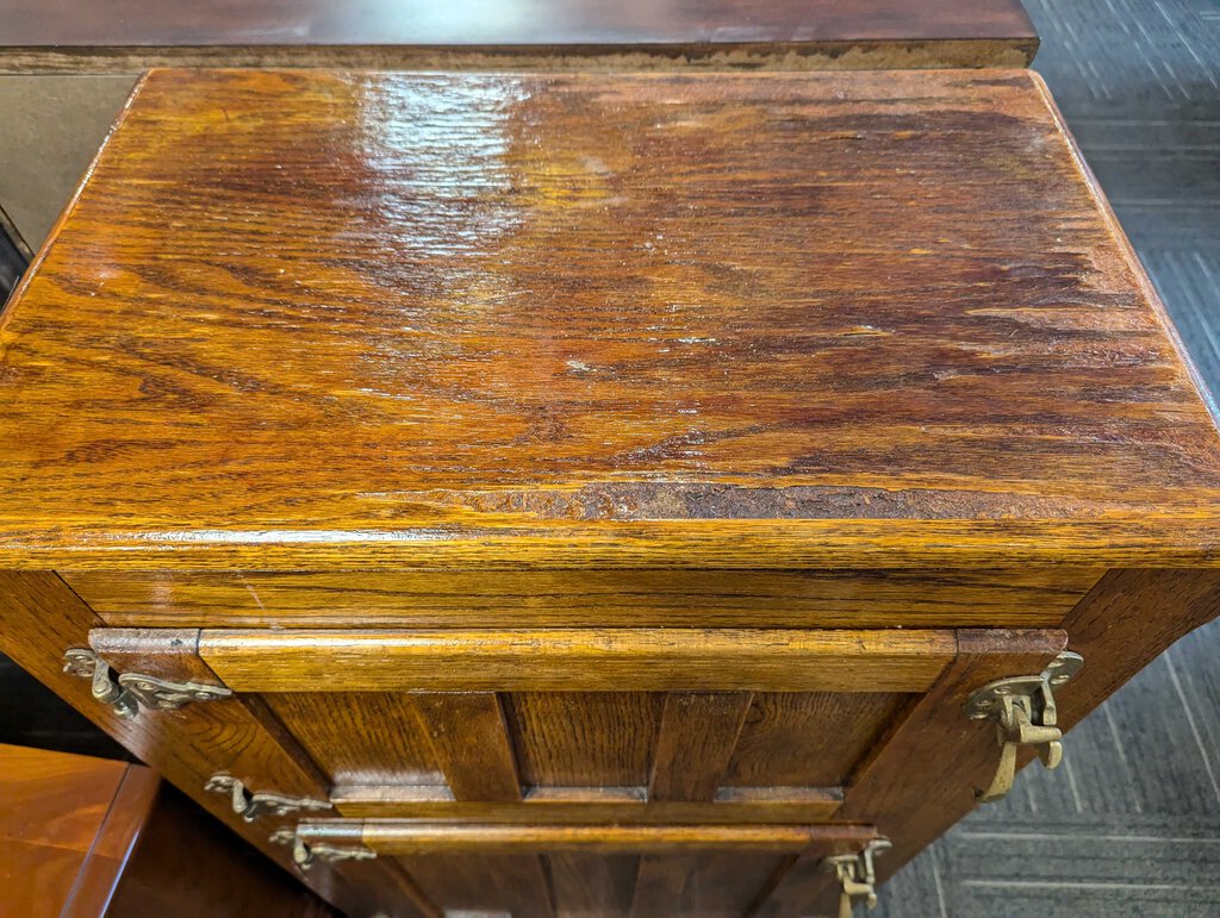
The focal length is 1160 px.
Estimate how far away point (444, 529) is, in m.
0.56
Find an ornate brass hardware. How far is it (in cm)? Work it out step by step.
Pixel: (136, 686)
Opposite edges: (63, 669), (229, 697)
Span in pixels = √((229 - 63)² + (697 - 669)²) = 168 px
Actual span ≈ 9.5 cm
Depth = focal length · actual span / span in pixels = 1160 · 9.5 / 168 = 65.6 cm
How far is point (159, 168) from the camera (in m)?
0.71
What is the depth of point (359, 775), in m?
0.82
